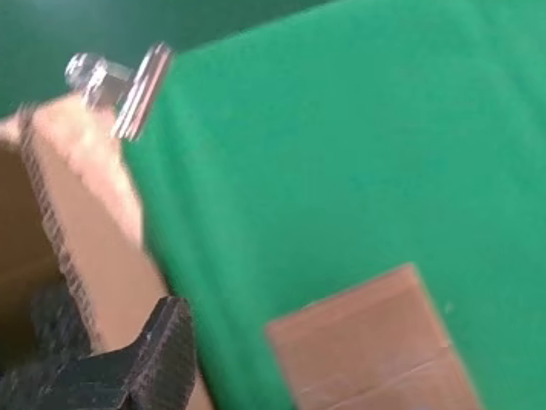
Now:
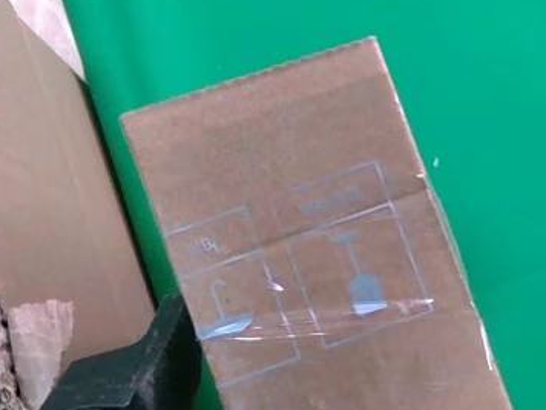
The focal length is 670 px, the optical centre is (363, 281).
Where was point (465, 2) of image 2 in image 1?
[456, 183]
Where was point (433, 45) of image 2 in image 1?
[434, 218]
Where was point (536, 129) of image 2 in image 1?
[525, 275]
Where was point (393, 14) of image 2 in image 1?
[401, 198]
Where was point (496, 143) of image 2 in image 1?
[494, 289]
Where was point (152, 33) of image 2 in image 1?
[215, 230]
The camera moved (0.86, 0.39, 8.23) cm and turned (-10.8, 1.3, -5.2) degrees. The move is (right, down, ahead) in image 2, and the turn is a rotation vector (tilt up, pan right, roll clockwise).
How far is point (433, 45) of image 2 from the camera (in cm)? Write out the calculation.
Same point in image 1: (434, 218)
Lens distortion: small
With the camera's turn undone = (434, 218) rotated by (10.8, -1.3, 5.2) degrees = (432, 94)
Shift in y = 94 - 45 = 49 px
Pixels from centre = 94 - 281 = -187 px
Depth = (focal length · move down - pixels from centre · move ahead) / shift = (670 · 0.39 - (-187) · 8.23) / 49 = (261.3 - (-1539.01)) / 49 = 1800.31 / 49 = 36.7 cm
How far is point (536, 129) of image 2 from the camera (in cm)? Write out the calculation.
Same point in image 1: (525, 275)
Lens distortion: small
With the camera's turn undone = (525, 275) rotated by (10.8, -1.3, 5.2) degrees = (517, 162)
Shift in y = 162 - 129 = 33 px
Pixels from centre = 162 - 281 = -119 px
Depth = (focal length · move down - pixels from centre · move ahead) / shift = (670 · 0.39 - (-119) · 8.23) / 33 = (261.3 - (-979.37)) / 33 = 1240.67 / 33 = 37.6 cm
